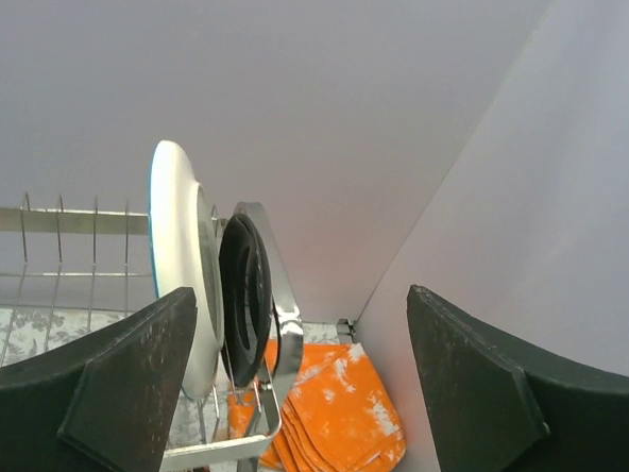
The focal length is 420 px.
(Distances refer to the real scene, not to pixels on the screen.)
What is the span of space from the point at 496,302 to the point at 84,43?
60.2 centimetres

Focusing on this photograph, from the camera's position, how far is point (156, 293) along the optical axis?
0.794 ft

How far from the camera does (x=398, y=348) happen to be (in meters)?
0.756

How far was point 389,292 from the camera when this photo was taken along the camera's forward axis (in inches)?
32.00

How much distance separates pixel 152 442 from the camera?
10.6 centimetres

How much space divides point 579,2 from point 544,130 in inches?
5.78

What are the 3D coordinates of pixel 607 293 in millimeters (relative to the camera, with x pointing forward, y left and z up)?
(414, -290, -57)

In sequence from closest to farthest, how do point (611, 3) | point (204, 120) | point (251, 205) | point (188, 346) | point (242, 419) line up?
point (188, 346) < point (251, 205) < point (611, 3) < point (204, 120) < point (242, 419)

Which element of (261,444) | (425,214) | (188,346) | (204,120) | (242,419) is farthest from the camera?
(425,214)

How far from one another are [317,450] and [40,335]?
0.485 metres

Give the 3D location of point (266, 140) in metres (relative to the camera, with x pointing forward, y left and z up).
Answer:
(0.602, 0.070, 0.137)

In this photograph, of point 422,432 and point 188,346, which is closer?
point 188,346

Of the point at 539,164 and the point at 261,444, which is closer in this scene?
the point at 261,444

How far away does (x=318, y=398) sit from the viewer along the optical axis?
682mm

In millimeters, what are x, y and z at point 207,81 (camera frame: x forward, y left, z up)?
(534, 137, 198)

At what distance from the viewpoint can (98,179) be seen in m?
0.594

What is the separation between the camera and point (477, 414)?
0.089m

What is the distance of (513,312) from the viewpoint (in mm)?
523

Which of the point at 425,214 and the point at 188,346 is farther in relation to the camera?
the point at 425,214

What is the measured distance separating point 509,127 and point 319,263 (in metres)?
0.392

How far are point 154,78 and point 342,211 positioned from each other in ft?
1.154

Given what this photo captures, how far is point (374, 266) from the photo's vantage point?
2.688 ft

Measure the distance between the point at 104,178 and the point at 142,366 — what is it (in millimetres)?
572
